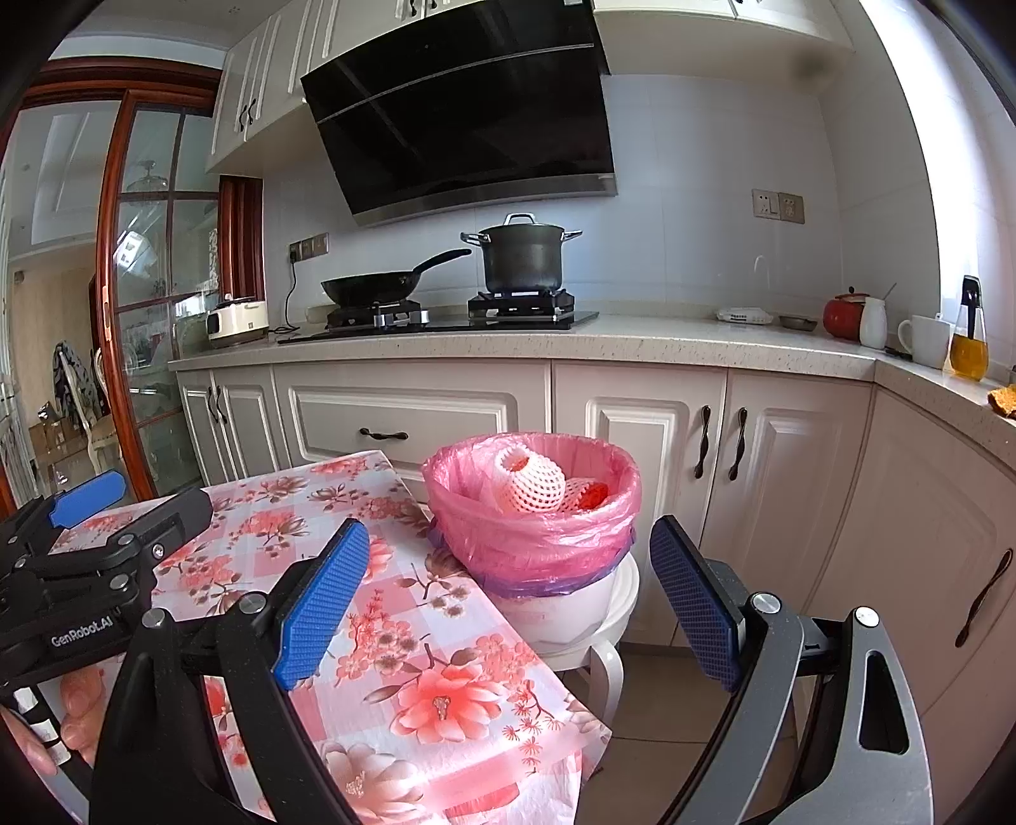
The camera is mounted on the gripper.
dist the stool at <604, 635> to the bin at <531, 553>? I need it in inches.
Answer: 9.2 inches
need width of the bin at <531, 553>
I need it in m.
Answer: 0.215 metres
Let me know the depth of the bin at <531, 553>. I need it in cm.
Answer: 35.6 centimetres
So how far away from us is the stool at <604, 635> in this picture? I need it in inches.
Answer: 18.5 inches
